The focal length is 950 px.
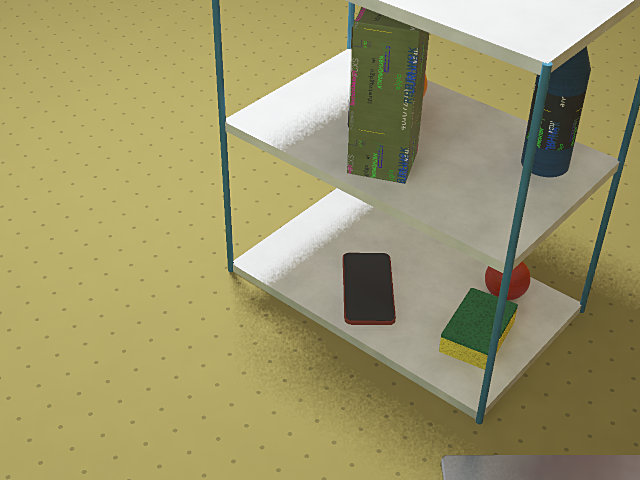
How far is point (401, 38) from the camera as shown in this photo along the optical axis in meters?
1.04

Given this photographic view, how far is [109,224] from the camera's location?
1510 mm

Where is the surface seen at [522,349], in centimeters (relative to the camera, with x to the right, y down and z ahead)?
(27.6, 14.9, 129.3)

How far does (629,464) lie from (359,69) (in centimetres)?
57.5

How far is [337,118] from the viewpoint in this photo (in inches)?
50.01

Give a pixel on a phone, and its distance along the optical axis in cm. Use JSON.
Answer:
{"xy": [368, 289], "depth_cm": 136.9}

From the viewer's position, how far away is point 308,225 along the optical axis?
149.3 centimetres

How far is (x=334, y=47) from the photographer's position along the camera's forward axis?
197.1cm

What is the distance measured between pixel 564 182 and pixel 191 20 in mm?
1133

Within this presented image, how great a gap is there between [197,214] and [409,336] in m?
0.43

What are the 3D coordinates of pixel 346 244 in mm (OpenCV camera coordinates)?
(41, 7, 1459)

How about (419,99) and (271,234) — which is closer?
(419,99)

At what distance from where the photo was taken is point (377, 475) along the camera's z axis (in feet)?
3.76

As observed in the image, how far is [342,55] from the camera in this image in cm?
140.3

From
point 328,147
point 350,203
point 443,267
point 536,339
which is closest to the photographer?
point 328,147

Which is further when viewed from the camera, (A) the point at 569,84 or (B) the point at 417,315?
(B) the point at 417,315

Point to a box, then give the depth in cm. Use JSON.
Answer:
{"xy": [385, 96], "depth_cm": 109.0}

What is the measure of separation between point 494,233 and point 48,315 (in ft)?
2.14

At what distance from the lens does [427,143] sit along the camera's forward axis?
1228mm
